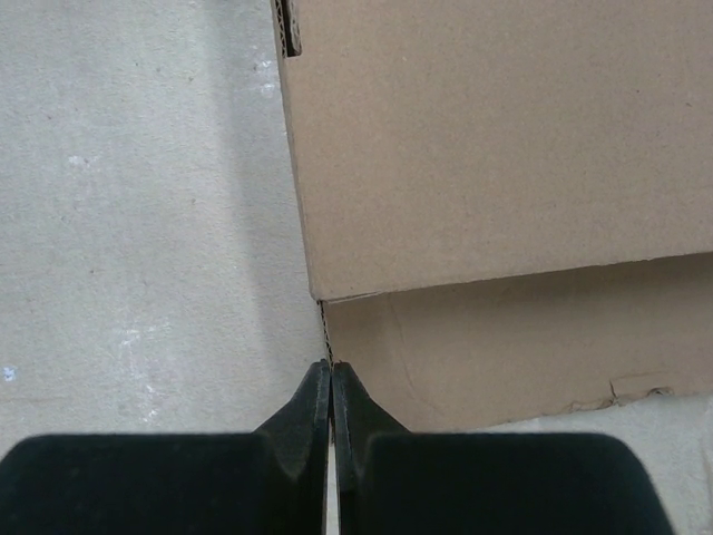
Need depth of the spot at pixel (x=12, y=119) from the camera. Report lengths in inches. 6.6 in or so.
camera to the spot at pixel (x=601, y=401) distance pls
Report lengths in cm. Close to 19.4 cm.
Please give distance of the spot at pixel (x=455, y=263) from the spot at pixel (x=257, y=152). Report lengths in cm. About 9.1 cm.
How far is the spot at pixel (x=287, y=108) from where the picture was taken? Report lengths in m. Estimated at 0.119 m.
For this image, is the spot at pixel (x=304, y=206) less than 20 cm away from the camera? Yes
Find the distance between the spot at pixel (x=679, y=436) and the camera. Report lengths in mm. Roughly 202 mm from the viewpoint.
